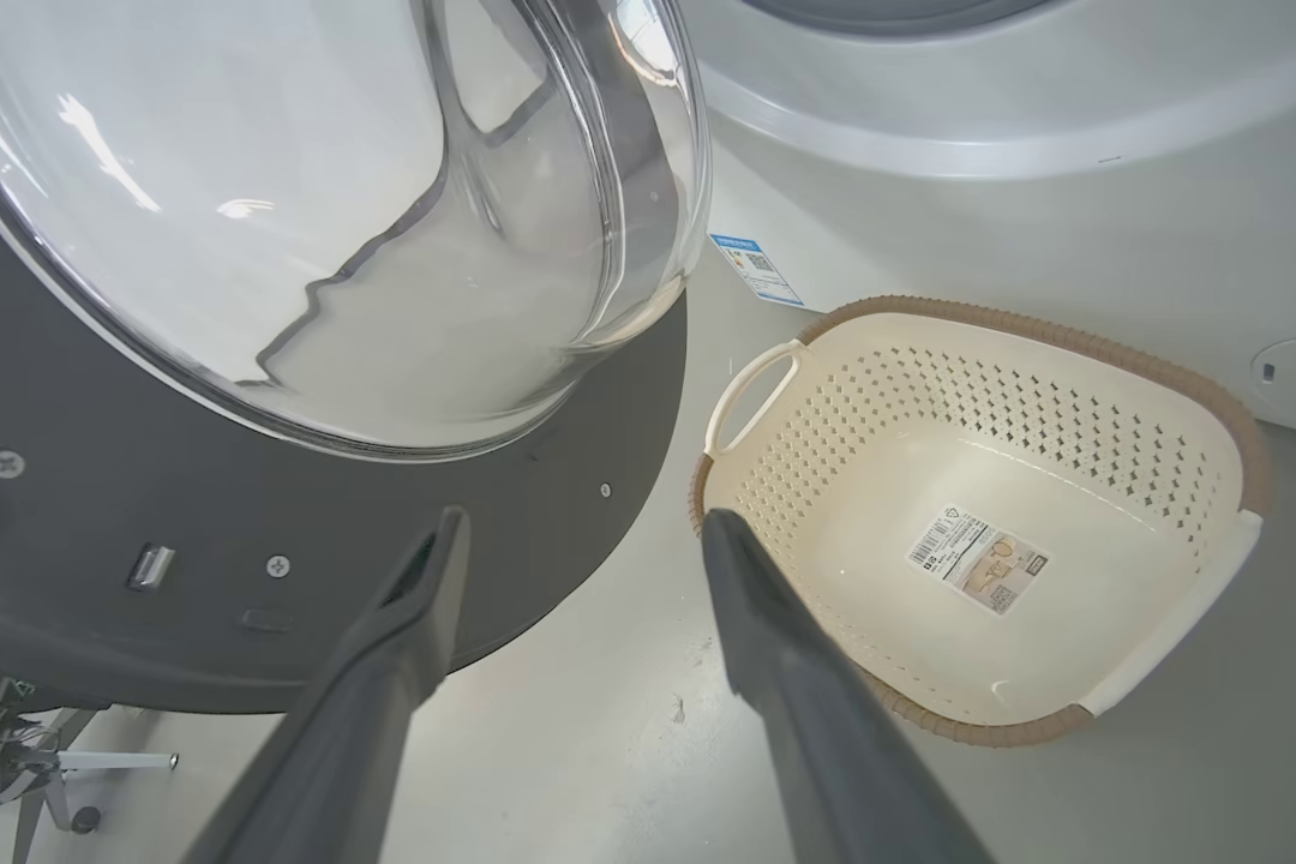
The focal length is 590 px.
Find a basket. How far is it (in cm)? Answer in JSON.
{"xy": [991, 478], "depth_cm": 46.4}
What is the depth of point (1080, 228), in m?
0.309
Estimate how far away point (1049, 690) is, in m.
0.379
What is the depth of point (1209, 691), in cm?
33.4
